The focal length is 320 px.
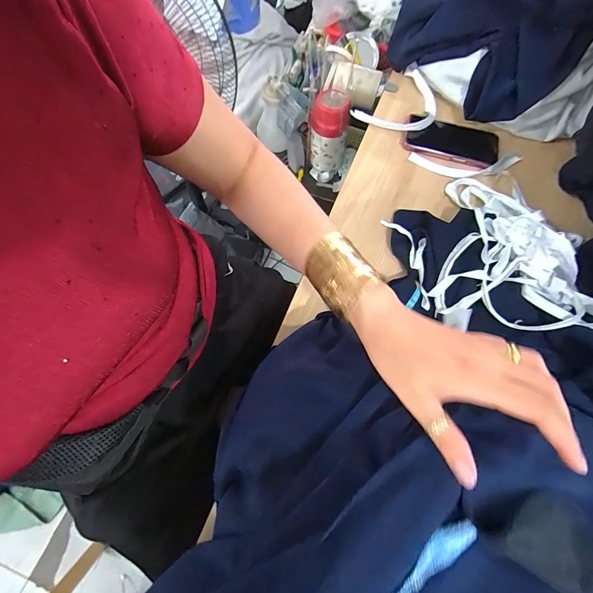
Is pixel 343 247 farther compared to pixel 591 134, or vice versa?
pixel 591 134

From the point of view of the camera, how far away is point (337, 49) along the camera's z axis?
2.807 ft

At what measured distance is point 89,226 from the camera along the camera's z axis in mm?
172

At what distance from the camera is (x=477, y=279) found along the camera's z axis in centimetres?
43.2

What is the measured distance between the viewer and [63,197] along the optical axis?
0.16 m

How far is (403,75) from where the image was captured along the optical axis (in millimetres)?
594

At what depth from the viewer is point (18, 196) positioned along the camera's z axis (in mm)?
148

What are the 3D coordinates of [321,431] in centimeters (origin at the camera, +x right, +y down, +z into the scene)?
(2.4, 13.0, 30.5)

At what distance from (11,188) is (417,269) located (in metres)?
0.43

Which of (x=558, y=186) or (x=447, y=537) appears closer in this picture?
(x=447, y=537)

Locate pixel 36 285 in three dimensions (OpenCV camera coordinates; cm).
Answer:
(-13.5, -0.6, 16.4)

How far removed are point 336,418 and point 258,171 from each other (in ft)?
0.81

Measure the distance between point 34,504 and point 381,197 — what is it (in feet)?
4.48

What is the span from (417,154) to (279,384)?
448 mm

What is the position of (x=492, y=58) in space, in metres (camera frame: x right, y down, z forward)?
(0.312, -0.379, 0.503)

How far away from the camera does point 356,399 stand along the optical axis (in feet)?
0.98

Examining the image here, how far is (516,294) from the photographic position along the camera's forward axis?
42.9 centimetres

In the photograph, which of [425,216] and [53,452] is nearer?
[53,452]

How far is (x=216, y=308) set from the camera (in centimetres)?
42.1

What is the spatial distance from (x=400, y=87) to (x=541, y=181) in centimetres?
30.5

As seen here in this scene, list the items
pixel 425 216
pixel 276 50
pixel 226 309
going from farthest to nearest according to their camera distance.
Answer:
pixel 276 50 → pixel 425 216 → pixel 226 309

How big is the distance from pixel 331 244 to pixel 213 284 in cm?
19.4

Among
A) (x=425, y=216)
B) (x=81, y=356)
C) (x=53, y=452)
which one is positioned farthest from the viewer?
(x=425, y=216)
